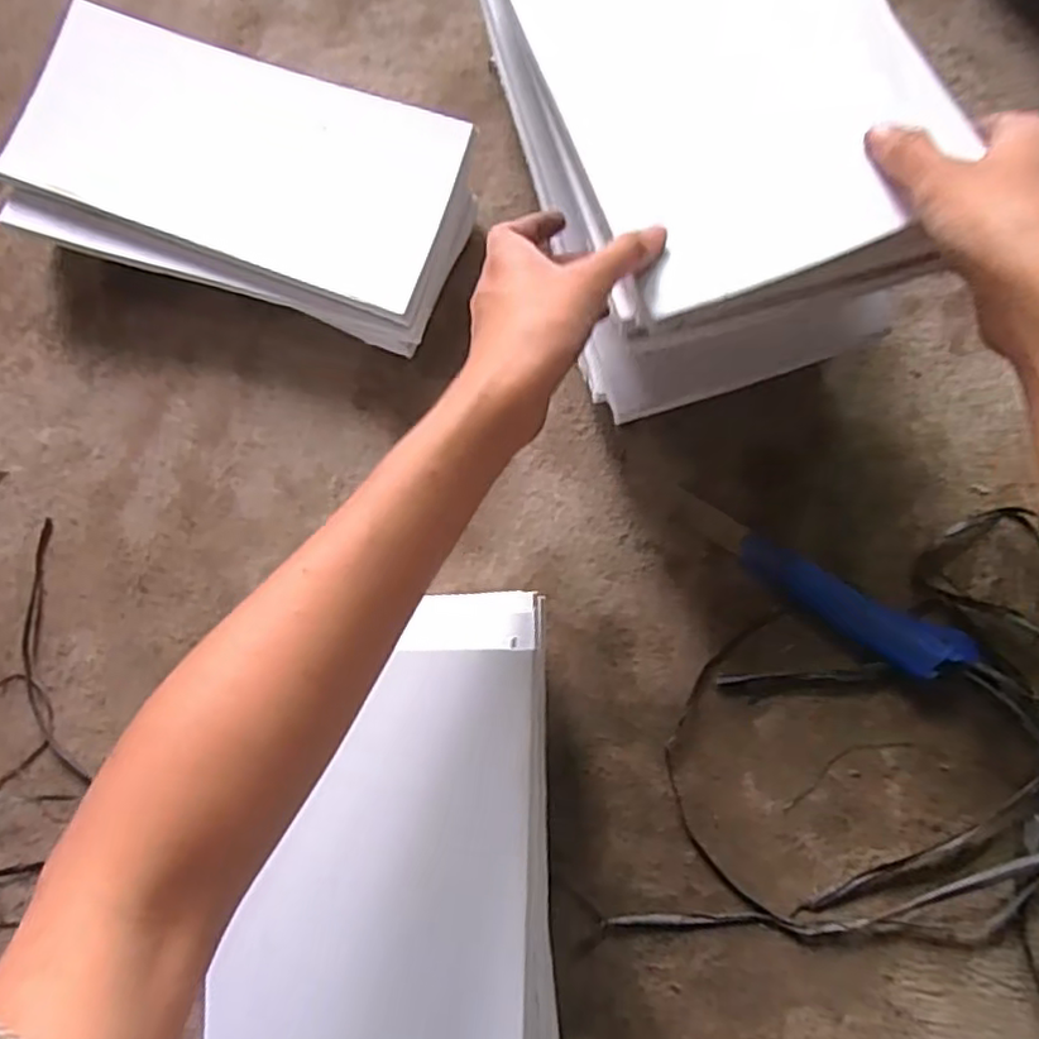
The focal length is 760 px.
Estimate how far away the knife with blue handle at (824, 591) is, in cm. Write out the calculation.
Edges: (677, 507), (981, 662)
True size ≈ 19.7 cm
Apparent size = √((981 − 677)² + (662 − 507)²) = 341 px
Depth = focal length × true size / apparent size = 760 × 19.7 / 341 = 43.9 cm
